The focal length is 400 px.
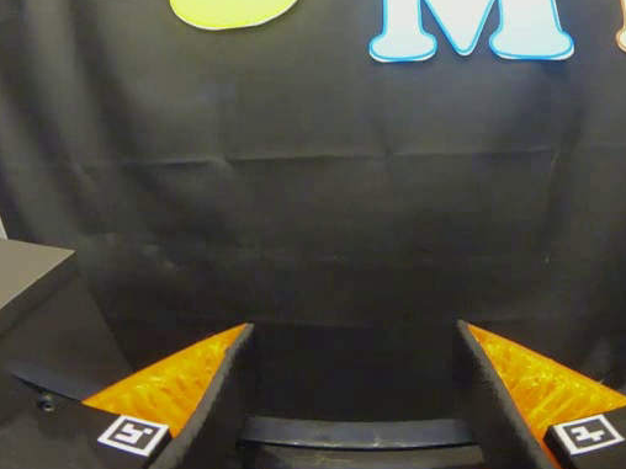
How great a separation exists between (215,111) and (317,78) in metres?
0.190

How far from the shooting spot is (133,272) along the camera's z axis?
779 millimetres

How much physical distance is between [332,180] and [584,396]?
0.591 m

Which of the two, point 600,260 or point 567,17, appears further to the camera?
point 600,260

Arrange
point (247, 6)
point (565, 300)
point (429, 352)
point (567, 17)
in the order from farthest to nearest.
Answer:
point (429, 352), point (565, 300), point (247, 6), point (567, 17)

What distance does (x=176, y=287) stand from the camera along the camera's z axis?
2.575 ft

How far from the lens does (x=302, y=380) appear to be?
2.803 ft

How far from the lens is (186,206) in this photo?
0.715 metres

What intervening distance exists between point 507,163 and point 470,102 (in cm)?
12.9

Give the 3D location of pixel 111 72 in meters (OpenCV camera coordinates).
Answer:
(-0.397, -0.327, 0.620)

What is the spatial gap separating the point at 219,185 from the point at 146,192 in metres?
0.158

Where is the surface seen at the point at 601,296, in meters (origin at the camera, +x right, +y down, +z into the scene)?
(0.579, 0.177, 0.650)

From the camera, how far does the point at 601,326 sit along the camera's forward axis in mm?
688

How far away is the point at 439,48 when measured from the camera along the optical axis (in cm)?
52.2

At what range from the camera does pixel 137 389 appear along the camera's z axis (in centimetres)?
10.4

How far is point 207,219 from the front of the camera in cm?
72.0

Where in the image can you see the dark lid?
[365, 454]

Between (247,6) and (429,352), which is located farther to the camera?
(429,352)
